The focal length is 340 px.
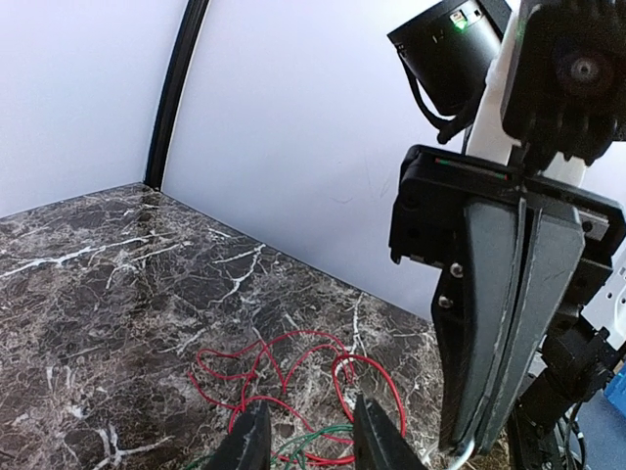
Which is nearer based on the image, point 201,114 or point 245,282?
point 245,282

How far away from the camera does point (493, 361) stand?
8.0 cm

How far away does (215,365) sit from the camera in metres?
0.288

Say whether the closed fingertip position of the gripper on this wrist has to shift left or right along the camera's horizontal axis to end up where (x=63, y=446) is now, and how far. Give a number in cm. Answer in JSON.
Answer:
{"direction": "left", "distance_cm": 17.1}

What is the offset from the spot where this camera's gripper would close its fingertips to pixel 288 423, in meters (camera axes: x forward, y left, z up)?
(0.162, 0.017, -0.104)

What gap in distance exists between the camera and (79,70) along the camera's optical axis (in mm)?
399

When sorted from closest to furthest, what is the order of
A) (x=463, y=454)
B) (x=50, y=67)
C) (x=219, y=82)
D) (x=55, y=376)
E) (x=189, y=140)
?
(x=463, y=454) → (x=55, y=376) → (x=50, y=67) → (x=219, y=82) → (x=189, y=140)

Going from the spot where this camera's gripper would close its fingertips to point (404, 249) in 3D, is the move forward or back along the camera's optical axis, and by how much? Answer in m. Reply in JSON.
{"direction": "forward", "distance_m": 0.057}

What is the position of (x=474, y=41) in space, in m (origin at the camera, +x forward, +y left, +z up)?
(0.136, -0.087, 0.099)

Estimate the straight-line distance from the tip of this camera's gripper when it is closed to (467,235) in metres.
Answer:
0.074

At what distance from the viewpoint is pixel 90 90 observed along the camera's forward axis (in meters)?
0.439

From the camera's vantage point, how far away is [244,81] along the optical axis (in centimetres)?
56.3

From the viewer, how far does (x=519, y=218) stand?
0.307ft

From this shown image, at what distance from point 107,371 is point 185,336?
0.294ft

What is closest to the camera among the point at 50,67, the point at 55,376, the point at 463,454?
the point at 463,454

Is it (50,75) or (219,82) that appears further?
(219,82)

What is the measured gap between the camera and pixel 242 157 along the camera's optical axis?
60.3 cm

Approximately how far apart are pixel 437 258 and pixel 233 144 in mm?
531

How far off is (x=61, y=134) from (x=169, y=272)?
1.000 ft

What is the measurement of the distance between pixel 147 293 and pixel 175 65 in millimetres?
472

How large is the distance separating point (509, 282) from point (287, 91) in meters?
0.532

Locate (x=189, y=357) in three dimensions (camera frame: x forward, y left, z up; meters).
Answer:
(0.285, 0.107, -0.112)

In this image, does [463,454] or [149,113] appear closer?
[463,454]

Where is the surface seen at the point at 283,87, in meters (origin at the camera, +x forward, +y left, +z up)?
(0.541, 0.038, 0.256)

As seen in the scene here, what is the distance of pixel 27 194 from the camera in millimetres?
401

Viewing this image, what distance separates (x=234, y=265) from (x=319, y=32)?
402mm

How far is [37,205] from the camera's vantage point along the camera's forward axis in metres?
0.427
